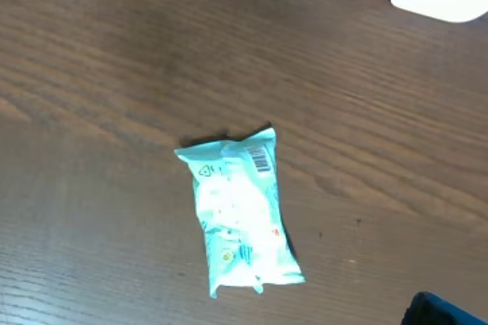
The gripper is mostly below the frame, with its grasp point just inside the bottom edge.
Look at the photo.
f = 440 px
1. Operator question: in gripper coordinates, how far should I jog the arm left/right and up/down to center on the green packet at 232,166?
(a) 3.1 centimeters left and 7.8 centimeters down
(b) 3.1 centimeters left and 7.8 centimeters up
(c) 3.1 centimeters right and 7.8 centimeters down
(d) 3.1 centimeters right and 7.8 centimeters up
c
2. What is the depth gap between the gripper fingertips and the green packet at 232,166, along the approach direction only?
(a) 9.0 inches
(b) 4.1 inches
a
